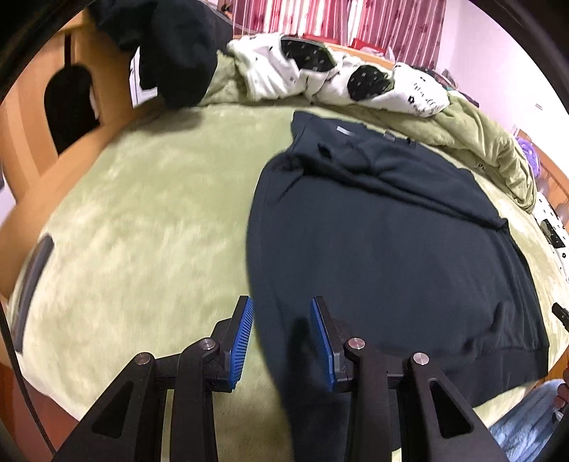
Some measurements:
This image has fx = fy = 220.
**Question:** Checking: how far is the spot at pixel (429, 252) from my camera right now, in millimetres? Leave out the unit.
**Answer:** 218

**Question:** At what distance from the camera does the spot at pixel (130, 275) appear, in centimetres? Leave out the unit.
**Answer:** 15.7

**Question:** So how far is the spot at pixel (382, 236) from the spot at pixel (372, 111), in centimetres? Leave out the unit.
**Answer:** 54.4

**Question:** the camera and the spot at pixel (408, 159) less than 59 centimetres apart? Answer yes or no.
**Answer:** Yes

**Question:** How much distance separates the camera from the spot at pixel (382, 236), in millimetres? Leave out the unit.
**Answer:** 223

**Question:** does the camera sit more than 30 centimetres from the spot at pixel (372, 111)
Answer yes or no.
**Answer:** Yes

